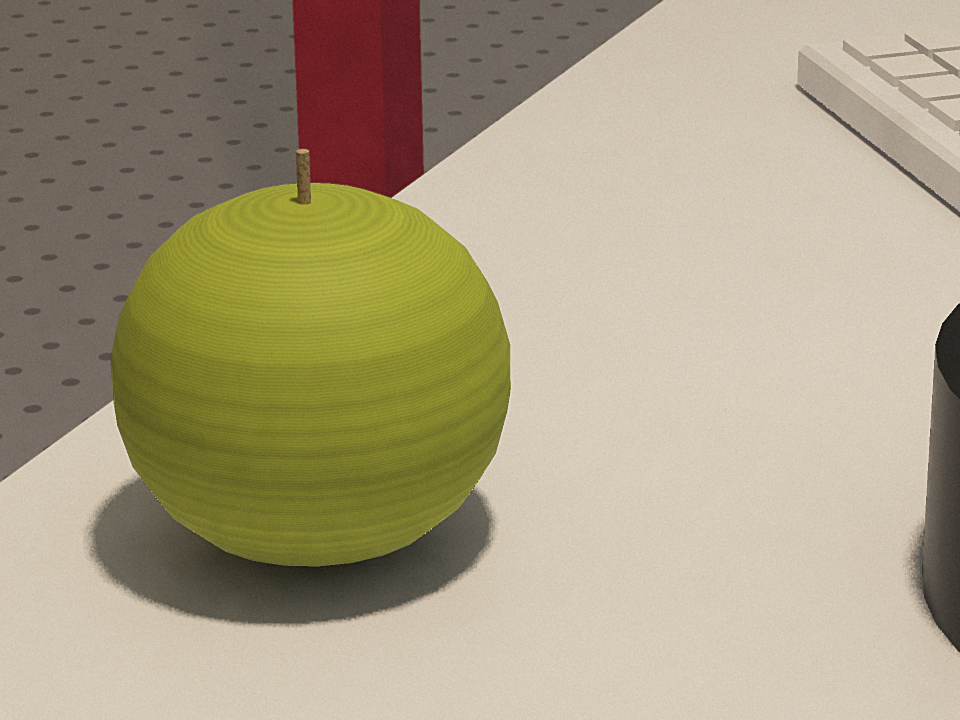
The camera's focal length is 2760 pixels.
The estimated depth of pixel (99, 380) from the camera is 95.3 in.
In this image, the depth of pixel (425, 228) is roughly 20.5 in.
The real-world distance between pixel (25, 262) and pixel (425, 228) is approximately 86.5 in.
